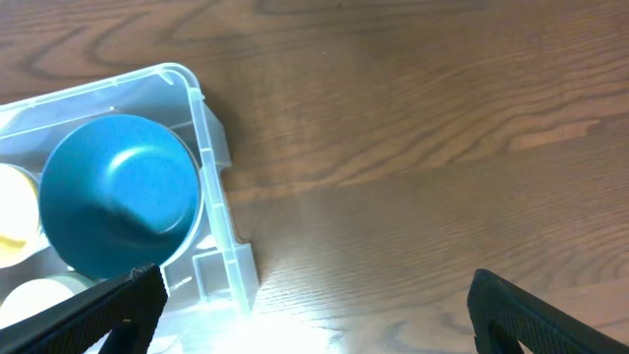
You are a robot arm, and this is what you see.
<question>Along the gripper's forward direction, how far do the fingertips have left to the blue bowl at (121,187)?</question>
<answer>0.268 m.</answer>
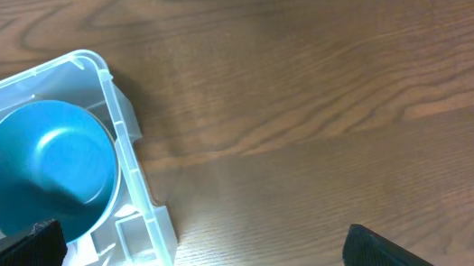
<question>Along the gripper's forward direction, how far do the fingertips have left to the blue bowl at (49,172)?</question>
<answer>0.267 m.</answer>
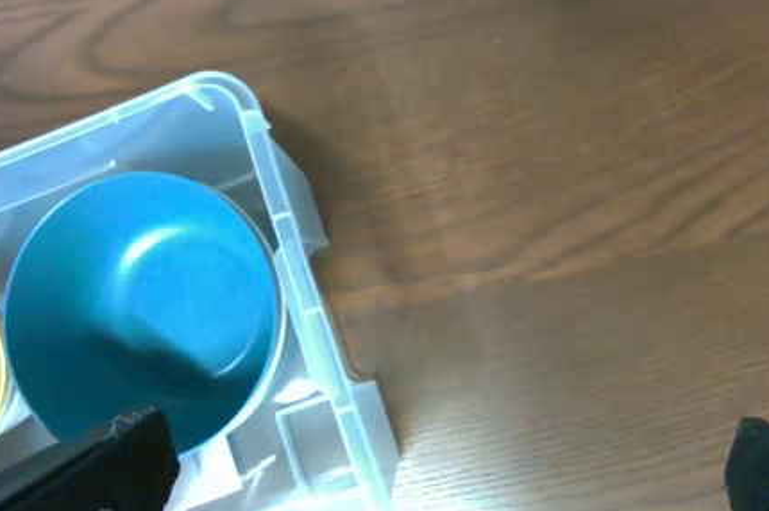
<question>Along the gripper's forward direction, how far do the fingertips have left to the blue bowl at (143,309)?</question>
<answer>0.269 m.</answer>
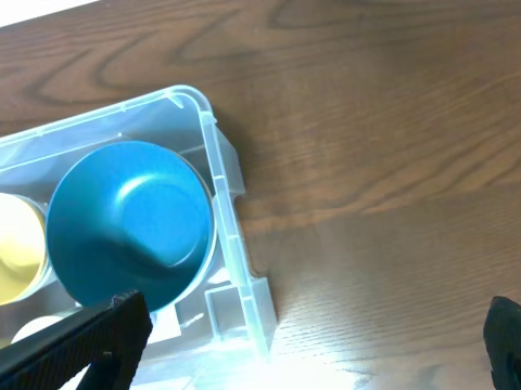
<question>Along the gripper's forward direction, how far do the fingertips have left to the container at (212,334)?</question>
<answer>0.234 m.</answer>
